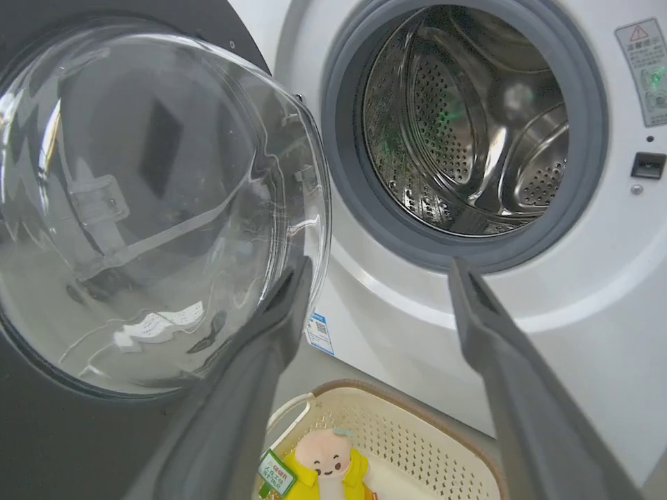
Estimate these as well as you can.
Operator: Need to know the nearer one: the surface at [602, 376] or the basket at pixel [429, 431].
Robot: the surface at [602, 376]
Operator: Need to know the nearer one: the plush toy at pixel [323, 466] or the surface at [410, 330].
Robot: the plush toy at pixel [323, 466]
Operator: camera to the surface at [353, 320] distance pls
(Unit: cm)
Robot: 61.4 cm
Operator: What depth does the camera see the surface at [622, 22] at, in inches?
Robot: 8.8 in
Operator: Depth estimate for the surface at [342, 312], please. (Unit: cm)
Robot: 62.4 cm
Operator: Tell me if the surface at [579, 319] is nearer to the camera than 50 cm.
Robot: yes
